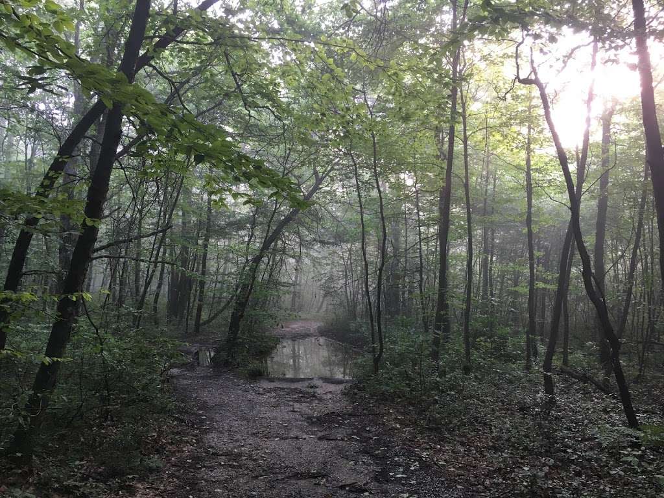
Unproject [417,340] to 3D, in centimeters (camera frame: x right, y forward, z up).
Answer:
(218, 1007, -233)

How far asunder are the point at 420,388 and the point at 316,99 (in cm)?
642

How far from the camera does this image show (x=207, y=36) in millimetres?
5918

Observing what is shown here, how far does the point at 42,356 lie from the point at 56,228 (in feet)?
4.45

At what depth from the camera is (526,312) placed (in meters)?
22.0

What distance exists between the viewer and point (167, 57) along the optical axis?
312 inches

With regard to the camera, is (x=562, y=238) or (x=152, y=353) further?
(x=562, y=238)

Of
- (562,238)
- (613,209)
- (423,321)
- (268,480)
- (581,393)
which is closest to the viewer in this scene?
(268,480)

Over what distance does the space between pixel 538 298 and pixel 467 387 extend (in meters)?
15.7

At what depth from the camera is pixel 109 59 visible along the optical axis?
5.95 metres

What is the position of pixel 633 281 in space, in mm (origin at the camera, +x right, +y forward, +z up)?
(9270, 12086, -1006)

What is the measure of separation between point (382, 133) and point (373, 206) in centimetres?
963

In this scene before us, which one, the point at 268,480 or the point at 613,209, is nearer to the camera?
the point at 268,480

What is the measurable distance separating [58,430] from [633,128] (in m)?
15.9

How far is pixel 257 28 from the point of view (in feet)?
17.7

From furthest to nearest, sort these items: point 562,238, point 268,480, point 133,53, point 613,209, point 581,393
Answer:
1. point 562,238
2. point 613,209
3. point 581,393
4. point 268,480
5. point 133,53

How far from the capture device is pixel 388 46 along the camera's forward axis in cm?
1042

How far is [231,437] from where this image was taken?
6.85 m

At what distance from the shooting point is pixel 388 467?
18.3ft

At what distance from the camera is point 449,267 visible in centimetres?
2108

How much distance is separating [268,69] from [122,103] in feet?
11.7

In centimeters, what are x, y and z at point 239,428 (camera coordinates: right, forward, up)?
(-173, 736, -335)

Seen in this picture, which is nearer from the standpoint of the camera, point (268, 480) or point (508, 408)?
point (268, 480)
